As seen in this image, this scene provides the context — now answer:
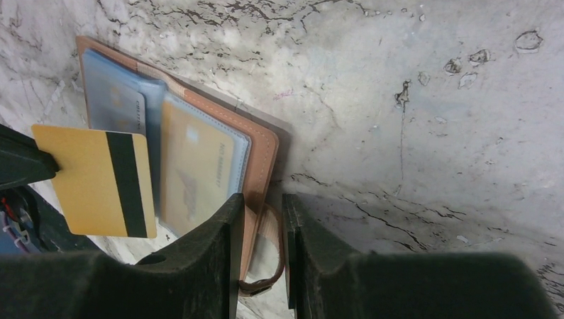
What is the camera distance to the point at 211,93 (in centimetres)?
15.6

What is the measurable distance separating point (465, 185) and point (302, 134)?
6.5 centimetres

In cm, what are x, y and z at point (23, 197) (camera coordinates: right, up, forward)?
(-32.4, -4.8, 37.7)

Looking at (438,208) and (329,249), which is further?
(438,208)

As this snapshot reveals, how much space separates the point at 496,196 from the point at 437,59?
50 mm

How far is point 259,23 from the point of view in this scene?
0.420ft

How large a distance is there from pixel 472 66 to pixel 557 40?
0.065 feet

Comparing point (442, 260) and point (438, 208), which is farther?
point (438, 208)

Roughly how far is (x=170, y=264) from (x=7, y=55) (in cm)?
32.5

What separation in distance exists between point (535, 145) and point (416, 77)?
41 millimetres

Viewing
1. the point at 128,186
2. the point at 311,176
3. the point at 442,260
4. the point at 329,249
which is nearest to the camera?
the point at 442,260

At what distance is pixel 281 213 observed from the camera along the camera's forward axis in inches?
6.22

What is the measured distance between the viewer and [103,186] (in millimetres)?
172

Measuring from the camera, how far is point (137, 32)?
0.169 m

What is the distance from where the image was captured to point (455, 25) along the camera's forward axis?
9.3 centimetres

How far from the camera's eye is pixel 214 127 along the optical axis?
0.153m

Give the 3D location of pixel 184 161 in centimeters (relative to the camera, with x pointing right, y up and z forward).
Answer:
(-5.5, -0.1, 17.4)

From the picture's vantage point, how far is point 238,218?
0.117 m

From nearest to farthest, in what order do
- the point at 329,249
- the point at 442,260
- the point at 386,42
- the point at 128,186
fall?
the point at 442,260 → the point at 329,249 → the point at 386,42 → the point at 128,186

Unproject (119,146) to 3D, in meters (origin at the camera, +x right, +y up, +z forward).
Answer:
(-0.085, 0.007, 0.159)

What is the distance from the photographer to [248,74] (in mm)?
139

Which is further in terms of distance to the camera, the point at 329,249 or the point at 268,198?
the point at 268,198

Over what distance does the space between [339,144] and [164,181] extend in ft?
0.387
